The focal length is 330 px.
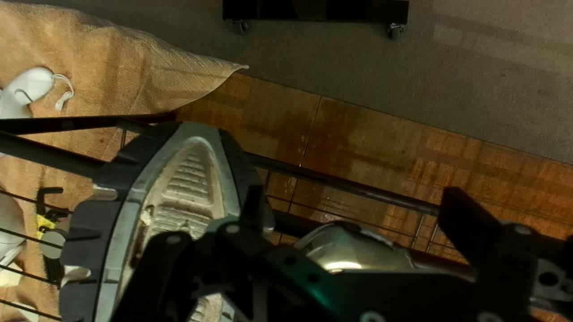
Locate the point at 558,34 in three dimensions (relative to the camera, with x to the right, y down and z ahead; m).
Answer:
(0.884, -0.421, 1.081)

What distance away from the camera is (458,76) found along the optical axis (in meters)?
1.151

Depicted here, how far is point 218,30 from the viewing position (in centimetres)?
122.4

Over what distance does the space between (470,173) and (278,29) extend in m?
0.918

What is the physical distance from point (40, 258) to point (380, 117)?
0.641m

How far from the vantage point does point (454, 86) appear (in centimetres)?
115.9

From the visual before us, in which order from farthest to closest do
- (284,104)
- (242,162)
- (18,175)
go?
(18,175) > (284,104) > (242,162)

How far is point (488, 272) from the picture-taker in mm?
87

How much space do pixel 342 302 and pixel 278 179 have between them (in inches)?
18.21

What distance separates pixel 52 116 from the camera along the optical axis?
546 mm

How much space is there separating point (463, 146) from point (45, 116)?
26.63 inches

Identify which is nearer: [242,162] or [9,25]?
[242,162]

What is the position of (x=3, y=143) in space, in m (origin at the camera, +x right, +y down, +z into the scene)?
(-0.196, -0.013, 0.226)

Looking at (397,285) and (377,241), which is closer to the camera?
(397,285)

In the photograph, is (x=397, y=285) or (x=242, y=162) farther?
(x=242, y=162)

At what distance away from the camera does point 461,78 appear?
115.1 cm

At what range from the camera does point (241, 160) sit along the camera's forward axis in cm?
18.9

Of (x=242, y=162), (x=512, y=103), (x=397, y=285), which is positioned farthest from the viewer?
(x=512, y=103)

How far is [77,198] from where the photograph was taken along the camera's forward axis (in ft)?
1.880

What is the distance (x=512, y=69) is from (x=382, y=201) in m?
1.057

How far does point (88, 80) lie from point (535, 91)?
1306mm

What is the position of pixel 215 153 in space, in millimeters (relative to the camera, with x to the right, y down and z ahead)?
(-41, -5, 185)

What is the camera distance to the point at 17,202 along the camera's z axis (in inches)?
22.95
